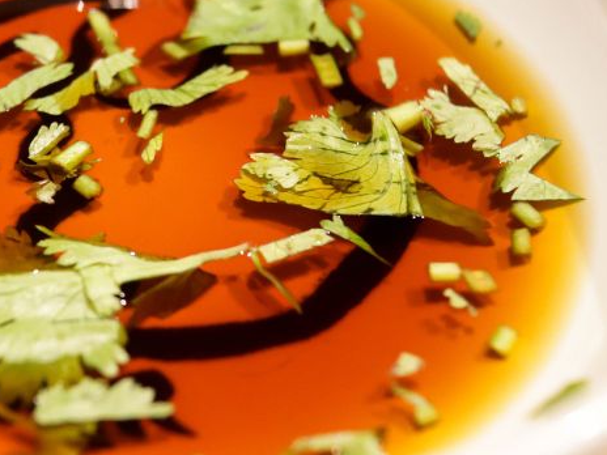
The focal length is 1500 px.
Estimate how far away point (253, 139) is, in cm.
11.8
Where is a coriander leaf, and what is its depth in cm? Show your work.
Position in the image: (335, 170)
Endpoints: (242, 168), (412, 173)
Size in pixels = √((412 - 242)² + (173 - 168)²) = 170 px
True size ≈ 1.2 cm
Depth = focal length · true size / size in pixels = 1500 · 1.2 / 170 = 10.6 cm
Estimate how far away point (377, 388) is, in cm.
10.0
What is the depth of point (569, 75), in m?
0.119
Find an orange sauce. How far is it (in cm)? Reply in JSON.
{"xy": [126, 205], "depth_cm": 11.3}
